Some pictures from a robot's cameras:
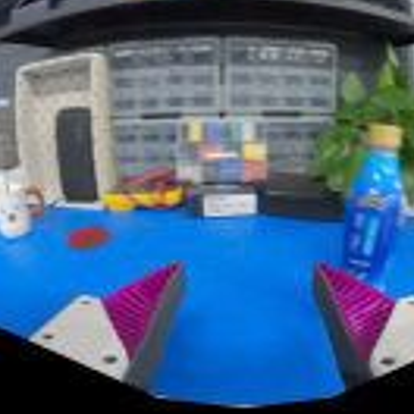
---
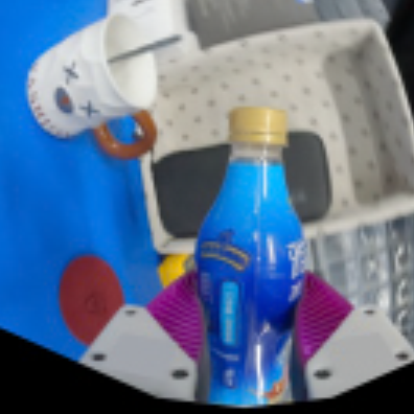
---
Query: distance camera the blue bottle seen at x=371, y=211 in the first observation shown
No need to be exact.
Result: Roughly 0.20m from the viewpoint.
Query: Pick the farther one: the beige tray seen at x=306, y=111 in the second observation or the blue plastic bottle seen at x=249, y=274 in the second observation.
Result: I'd go with the beige tray.
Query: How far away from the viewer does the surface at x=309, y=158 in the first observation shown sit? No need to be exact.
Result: Its depth is about 0.65m.
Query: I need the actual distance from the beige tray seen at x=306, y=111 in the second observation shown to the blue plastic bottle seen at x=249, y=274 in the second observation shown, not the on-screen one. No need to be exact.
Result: It's about 0.32m.
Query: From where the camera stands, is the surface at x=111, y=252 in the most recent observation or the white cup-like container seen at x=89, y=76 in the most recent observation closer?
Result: The white cup-like container seen at x=89, y=76 in the most recent observation.
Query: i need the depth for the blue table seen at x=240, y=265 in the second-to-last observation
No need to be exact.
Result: Looks like 0.41m.
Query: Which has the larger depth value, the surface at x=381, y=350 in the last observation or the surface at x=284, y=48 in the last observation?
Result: That's the surface at x=284, y=48 in the last observation.
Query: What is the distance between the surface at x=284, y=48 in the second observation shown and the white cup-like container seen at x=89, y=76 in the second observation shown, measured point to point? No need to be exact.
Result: approx 0.26m
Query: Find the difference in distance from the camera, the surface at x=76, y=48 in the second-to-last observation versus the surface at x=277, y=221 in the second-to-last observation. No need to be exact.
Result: The surface at x=76, y=48 in the second-to-last observation is farther by 0.16m.
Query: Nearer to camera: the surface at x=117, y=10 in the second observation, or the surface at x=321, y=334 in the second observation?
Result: It's the surface at x=321, y=334 in the second observation.
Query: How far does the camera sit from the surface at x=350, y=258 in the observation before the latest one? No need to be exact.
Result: Estimated at 0.24m.
